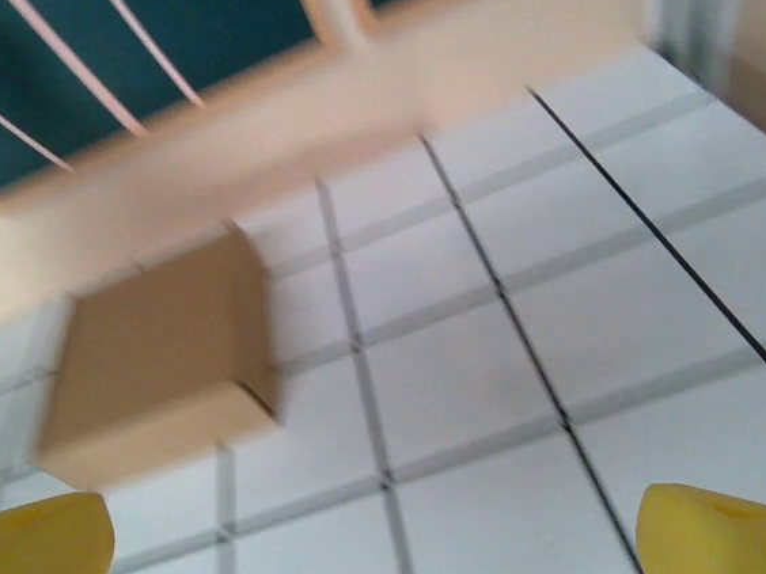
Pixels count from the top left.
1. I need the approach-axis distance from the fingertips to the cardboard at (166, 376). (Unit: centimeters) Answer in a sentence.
Measured along the approach axis, the fingertips are short of the cardboard at (166, 376) by 21.3 cm.
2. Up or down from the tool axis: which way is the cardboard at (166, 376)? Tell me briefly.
It's down.
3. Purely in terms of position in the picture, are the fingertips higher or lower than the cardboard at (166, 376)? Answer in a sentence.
In the picture, the fingertips appear lower than the cardboard at (166, 376).
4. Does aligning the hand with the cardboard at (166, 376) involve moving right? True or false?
false
